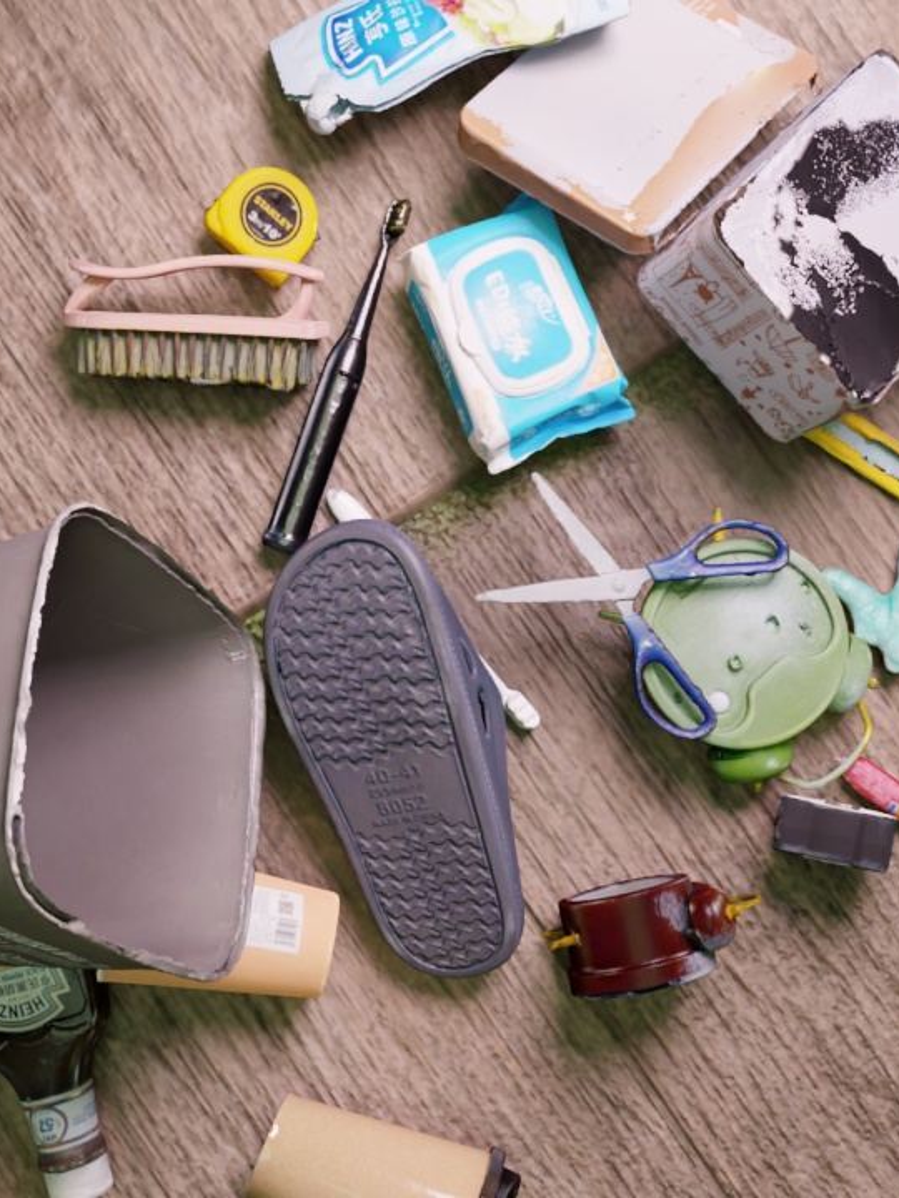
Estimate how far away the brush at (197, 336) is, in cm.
84.8
